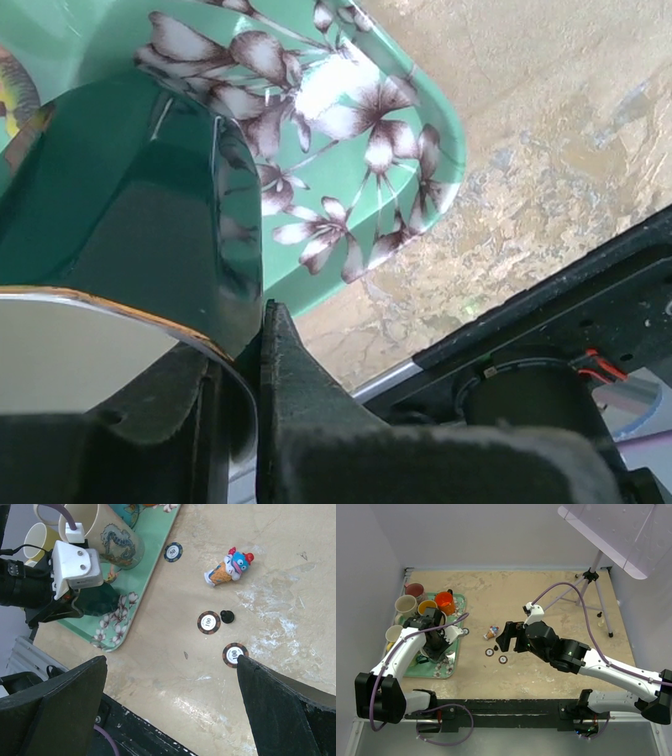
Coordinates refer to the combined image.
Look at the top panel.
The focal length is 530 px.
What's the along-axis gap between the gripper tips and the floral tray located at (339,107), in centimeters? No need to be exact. ~8cm
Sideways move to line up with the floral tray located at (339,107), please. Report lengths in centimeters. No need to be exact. right: 3cm
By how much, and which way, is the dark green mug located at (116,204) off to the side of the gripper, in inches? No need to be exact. left: 1in
